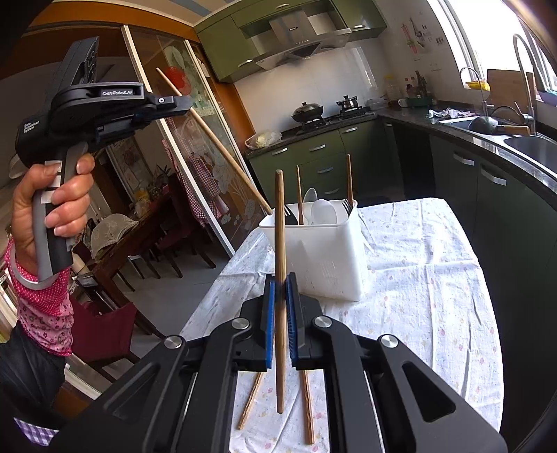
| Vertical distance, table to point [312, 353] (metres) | 0.220 |
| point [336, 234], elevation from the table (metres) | 0.143 |
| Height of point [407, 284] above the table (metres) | 0.000 |
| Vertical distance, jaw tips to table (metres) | 0.201 |
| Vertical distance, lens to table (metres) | 0.289 |
